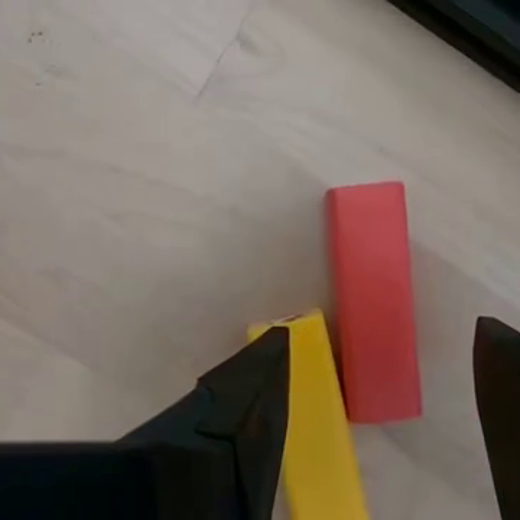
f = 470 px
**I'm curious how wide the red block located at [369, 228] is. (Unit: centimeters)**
2.3 centimeters.

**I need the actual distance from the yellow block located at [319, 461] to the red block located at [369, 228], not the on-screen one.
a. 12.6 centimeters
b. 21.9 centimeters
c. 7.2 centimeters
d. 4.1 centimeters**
c. 7.2 centimeters

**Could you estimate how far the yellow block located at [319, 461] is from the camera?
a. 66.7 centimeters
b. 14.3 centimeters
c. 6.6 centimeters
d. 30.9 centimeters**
b. 14.3 centimeters

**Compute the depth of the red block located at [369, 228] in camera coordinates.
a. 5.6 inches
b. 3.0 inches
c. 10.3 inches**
a. 5.6 inches

